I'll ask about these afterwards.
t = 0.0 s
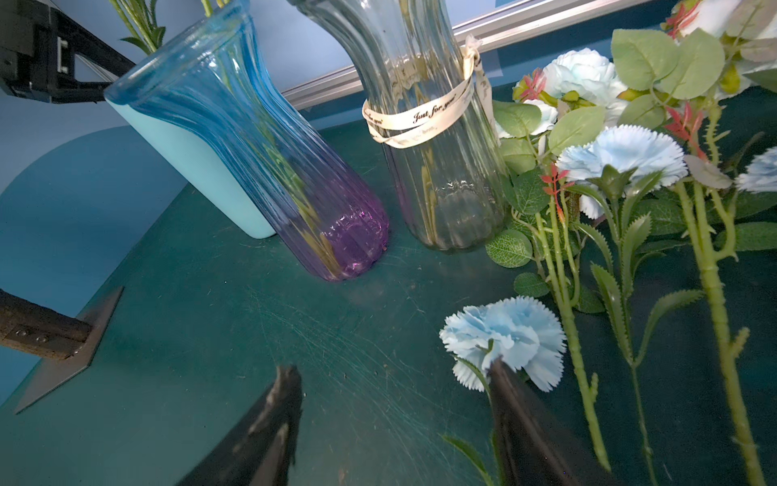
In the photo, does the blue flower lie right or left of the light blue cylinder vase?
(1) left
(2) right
2
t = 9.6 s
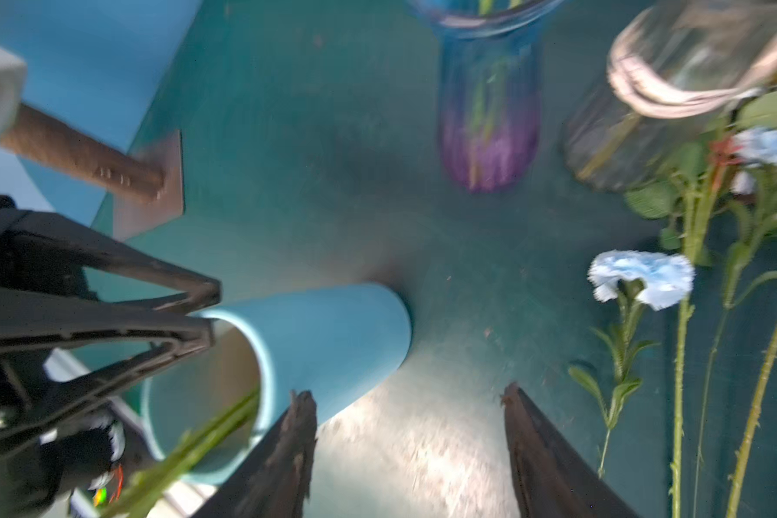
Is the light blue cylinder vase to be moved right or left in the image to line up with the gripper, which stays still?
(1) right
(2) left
1
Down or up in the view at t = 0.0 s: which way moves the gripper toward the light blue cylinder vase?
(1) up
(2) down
1
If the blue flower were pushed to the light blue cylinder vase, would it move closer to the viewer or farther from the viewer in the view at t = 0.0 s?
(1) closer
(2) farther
2
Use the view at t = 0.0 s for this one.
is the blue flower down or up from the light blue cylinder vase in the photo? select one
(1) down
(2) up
1
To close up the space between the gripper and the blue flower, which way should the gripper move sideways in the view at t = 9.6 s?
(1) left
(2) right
2
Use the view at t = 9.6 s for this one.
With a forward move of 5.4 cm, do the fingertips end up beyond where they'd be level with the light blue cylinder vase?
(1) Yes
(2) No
2
